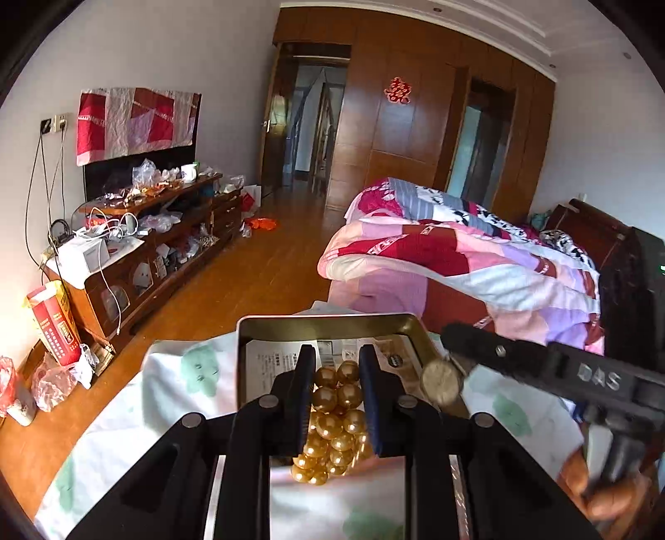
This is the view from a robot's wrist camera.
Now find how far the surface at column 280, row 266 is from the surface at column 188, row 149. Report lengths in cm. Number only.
107
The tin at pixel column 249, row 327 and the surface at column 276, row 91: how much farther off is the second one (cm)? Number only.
213
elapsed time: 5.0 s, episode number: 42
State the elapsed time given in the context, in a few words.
5.0 s
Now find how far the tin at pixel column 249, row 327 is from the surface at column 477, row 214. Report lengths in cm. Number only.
171
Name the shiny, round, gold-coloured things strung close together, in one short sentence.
They are gold-coloured beads.
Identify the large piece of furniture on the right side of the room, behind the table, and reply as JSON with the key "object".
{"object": "bed"}
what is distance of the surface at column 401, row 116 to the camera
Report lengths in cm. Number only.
235
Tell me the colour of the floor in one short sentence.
The floor is orange-brown.
